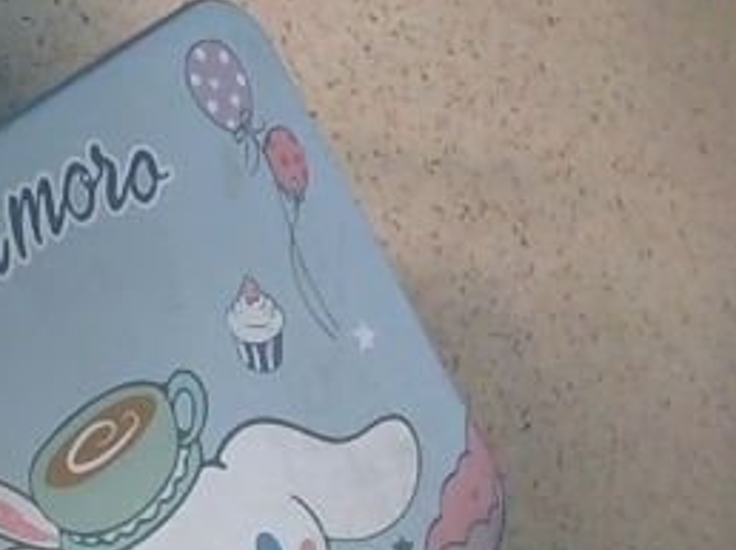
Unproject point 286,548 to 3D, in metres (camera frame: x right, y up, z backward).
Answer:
(-0.014, -0.047, -0.188)

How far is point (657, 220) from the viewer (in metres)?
0.515

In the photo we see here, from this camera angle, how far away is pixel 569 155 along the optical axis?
464 millimetres

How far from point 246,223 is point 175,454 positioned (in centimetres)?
4.5

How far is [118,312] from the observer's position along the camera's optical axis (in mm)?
170

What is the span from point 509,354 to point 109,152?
244 mm

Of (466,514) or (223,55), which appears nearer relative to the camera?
(223,55)

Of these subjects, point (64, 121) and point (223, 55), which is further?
point (223, 55)

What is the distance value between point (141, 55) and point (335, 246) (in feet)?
0.172

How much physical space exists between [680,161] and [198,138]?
397 mm

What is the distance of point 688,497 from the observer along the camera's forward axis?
1.583 ft

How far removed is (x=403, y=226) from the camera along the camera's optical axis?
366 millimetres

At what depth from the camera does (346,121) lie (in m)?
0.355

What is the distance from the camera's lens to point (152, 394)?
17.2 cm

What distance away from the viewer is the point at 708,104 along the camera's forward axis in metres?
0.590

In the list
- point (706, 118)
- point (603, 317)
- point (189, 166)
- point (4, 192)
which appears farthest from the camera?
point (706, 118)

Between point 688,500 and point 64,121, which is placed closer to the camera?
point 64,121

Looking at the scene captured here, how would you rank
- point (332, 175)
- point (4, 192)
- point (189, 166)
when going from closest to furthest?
1. point (4, 192)
2. point (189, 166)
3. point (332, 175)

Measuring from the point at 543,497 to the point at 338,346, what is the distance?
0.210 meters

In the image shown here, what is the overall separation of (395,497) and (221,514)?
0.045 meters

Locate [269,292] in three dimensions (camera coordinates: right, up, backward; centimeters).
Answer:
(-1.8, -0.3, -19.7)

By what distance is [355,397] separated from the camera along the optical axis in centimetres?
20.9

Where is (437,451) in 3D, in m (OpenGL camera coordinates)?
(0.014, -0.036, -0.226)
